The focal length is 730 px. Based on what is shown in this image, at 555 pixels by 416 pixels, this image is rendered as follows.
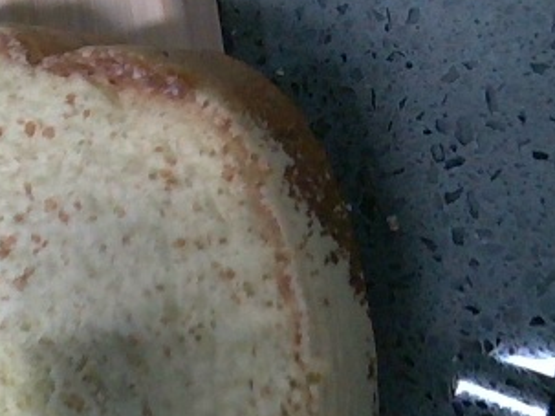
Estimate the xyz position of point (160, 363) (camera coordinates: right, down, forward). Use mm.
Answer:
(-16, 21, 95)

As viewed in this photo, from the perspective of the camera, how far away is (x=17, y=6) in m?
0.123

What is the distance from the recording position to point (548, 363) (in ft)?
0.350

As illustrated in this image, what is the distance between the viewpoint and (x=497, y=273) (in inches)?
4.30

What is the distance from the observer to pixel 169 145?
9.2 centimetres

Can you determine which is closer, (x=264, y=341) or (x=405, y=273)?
(x=264, y=341)

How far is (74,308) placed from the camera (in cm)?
10.1

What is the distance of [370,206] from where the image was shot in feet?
0.382

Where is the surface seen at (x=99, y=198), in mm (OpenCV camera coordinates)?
(-24, -1, 97)

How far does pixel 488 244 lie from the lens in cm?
11.0

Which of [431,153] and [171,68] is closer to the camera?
[171,68]

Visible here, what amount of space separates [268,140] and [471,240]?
0.038 m

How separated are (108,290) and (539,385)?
0.204ft

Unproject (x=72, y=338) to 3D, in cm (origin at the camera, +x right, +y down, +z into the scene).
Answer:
(-3.0, 1.9, 10.2)

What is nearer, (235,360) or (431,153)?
(235,360)

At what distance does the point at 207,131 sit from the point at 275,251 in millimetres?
17

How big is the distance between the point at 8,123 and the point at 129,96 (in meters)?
0.023

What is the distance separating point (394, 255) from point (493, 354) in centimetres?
2.0

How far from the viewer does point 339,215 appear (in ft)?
0.314

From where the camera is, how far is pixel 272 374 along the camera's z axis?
87 millimetres
